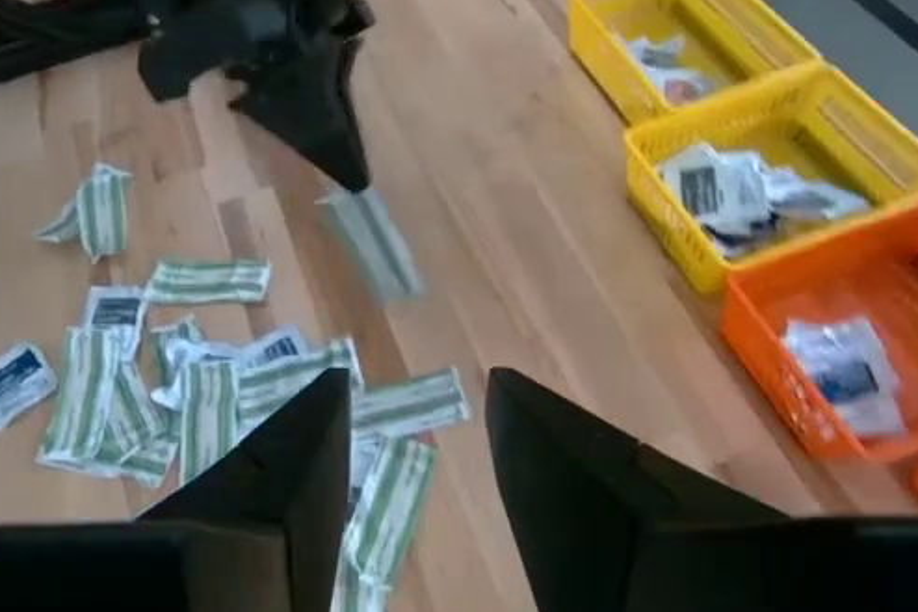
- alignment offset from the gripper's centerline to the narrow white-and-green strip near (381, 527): Left: 5 mm, down: 187 mm.
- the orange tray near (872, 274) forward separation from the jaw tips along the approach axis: 259 mm.
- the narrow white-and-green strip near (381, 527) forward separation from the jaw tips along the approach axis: 169 mm.
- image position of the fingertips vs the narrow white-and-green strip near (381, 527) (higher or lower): Higher.
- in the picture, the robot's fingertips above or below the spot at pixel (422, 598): Above.
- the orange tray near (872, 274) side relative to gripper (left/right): Right.
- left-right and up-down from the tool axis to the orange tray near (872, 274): Right: 306 mm, down: 70 mm.
